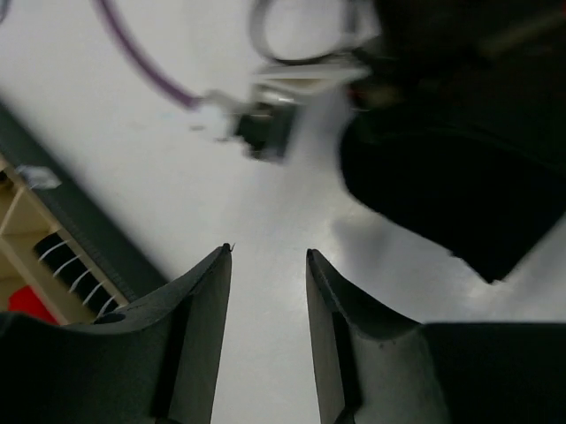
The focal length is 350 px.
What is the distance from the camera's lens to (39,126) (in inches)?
13.84

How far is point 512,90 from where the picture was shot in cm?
13.7

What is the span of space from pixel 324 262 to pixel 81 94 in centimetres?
32.0

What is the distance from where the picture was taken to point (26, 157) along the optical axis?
0.968 feet

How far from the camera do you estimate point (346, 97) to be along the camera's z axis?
23.6 centimetres

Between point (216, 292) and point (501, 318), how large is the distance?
18.3cm

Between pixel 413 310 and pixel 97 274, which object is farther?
pixel 97 274

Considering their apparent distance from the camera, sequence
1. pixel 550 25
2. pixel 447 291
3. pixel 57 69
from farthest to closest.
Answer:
pixel 57 69
pixel 447 291
pixel 550 25

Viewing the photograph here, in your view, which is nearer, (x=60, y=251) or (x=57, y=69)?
(x=60, y=251)

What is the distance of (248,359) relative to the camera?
0.27m

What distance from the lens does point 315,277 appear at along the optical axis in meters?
0.11

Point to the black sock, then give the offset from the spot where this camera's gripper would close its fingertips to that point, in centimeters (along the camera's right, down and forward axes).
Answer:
(460,177), offset (11.3, -4.0, 5.7)

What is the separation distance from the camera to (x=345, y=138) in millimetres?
231

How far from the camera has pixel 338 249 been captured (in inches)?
9.50

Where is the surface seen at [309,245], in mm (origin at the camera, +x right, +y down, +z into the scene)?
(20, 22, 249)

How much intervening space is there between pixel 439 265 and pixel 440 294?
1.9 centimetres

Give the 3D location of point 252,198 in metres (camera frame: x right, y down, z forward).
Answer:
(-0.022, -0.012, 0.265)

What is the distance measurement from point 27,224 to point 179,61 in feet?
0.67
